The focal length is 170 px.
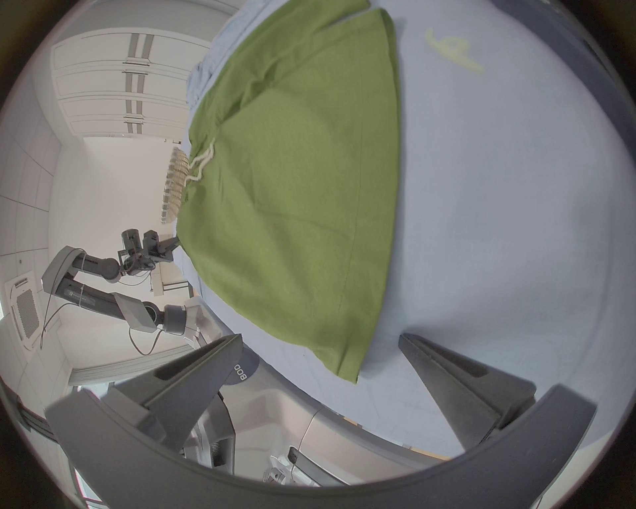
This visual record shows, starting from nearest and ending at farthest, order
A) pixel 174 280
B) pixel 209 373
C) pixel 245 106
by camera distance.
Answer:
pixel 209 373
pixel 245 106
pixel 174 280

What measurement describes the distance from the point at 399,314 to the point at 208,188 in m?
0.317

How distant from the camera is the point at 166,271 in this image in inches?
95.99

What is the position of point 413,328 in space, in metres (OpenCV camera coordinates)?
(0.055, 0.043, 0.086)

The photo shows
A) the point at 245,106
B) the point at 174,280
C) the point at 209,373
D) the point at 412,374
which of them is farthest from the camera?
the point at 174,280

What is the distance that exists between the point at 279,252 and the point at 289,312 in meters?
0.049

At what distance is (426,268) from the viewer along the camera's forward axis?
0.260 ft

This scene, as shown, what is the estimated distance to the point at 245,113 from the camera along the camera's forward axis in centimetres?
16.6

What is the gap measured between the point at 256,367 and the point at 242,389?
39mm

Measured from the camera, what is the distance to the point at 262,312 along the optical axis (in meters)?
0.153

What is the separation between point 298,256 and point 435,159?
102 millimetres

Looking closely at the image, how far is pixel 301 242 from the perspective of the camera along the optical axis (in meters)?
0.121

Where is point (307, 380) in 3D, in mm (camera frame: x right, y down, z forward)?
(-10, 132, 155)

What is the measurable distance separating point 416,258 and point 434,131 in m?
0.067

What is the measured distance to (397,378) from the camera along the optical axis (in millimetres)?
94

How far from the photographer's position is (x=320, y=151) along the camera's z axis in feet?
0.336

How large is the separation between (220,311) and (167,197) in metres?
0.395

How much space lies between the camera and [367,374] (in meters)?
0.109

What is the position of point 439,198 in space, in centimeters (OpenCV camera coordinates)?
(5.9, -2.7, 7.0)

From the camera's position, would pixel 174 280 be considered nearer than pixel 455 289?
No

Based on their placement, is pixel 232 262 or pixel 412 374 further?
pixel 232 262

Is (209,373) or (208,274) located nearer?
(209,373)

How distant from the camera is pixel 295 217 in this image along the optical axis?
12.2cm
